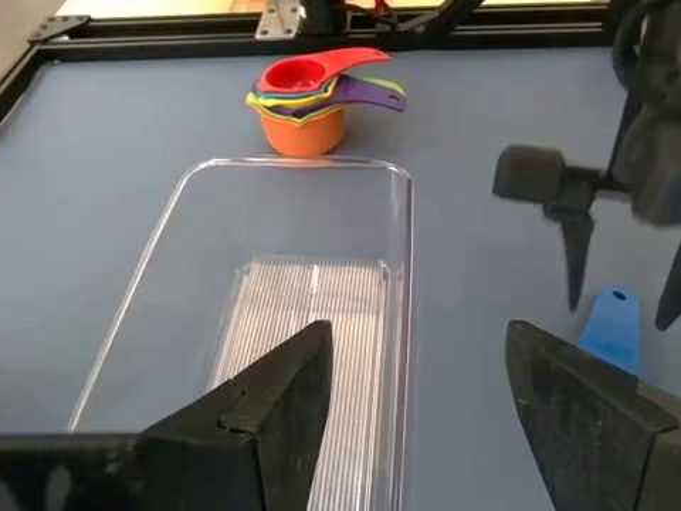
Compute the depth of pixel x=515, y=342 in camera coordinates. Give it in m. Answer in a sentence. In this image, the depth of pixel x=515, y=342 is roughly 0.096 m.
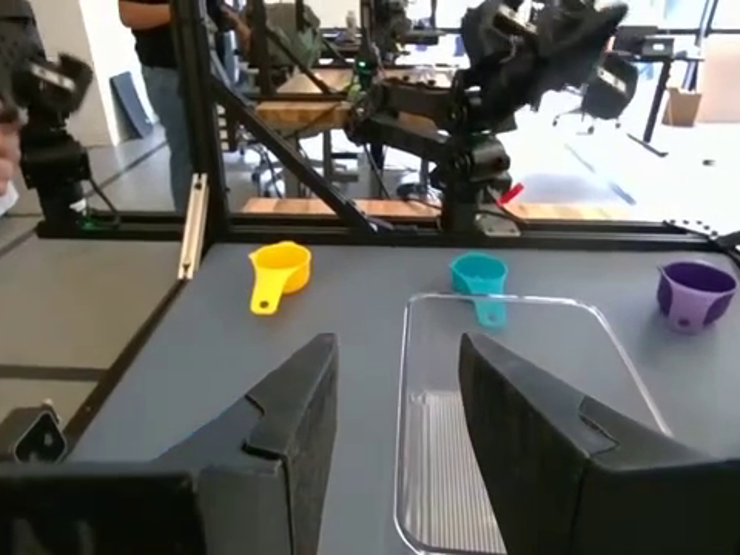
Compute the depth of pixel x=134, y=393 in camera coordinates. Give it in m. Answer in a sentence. In this image, the depth of pixel x=134, y=393 is roughly 0.481 m.
